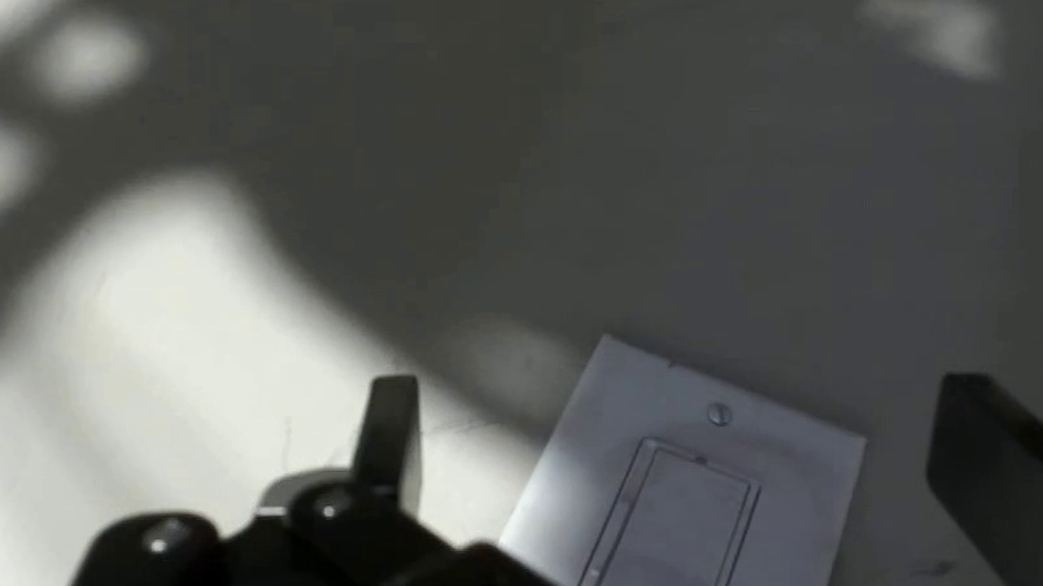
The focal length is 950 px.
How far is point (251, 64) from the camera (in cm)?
35.3
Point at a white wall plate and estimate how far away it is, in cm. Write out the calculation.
Location: (686, 495)
Edge pixels: (544, 453), (830, 566)
Size in the image = √((830 − 544)² + (566 − 453)²) = 308 px
Actual size ≈ 8.0 cm
Depth = focal length × actual size ÷ size in the image = 950 × 8.0 ÷ 308 = 24.7 cm
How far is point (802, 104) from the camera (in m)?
0.35
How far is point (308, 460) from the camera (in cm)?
26.2
